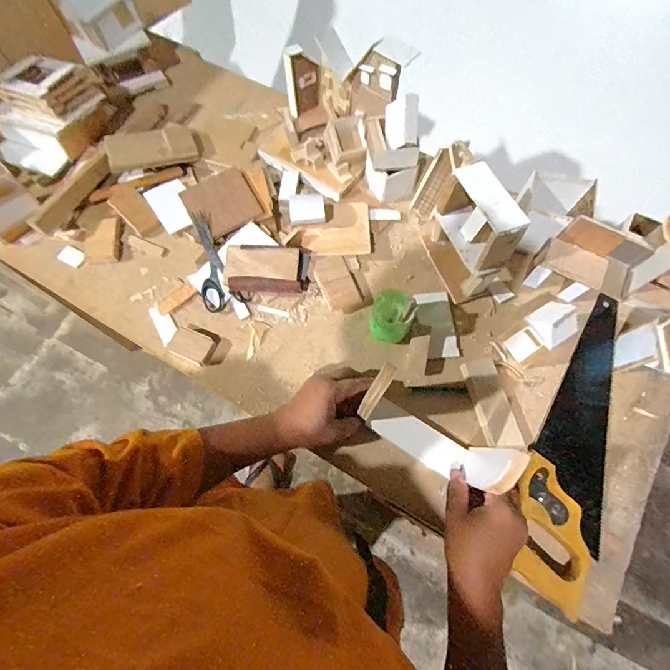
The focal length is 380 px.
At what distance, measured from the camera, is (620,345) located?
51.9cm

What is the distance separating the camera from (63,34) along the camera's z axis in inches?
25.99

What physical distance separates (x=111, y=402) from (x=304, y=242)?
1.062m

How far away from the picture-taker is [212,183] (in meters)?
0.582

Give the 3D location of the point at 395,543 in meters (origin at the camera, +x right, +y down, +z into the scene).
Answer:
(0.175, 0.606, 1.105)

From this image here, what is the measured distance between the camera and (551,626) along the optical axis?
3.325 ft

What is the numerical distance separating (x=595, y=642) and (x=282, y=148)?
1404mm

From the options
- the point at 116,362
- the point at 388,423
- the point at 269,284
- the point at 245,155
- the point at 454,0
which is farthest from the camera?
the point at 116,362

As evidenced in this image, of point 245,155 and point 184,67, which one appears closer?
point 245,155

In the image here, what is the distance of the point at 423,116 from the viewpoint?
3.045 feet

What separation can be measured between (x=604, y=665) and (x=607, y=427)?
95.7 centimetres

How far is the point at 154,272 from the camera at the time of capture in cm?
57.0

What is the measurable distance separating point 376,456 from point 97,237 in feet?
1.679

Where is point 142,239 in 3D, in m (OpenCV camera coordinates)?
(-0.294, -0.146, 0.580)

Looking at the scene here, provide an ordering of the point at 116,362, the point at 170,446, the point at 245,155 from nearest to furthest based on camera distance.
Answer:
the point at 170,446 < the point at 245,155 < the point at 116,362

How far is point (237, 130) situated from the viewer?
654 millimetres

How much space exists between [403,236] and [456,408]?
0.273 meters

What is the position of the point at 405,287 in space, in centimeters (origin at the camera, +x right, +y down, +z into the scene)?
(10.5, -7.0, 56.7)

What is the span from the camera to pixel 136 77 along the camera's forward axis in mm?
658

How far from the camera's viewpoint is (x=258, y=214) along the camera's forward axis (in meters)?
0.576

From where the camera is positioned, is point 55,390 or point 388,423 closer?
point 388,423

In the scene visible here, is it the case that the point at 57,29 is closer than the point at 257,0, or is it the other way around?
the point at 57,29

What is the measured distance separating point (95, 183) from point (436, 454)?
2.073 ft
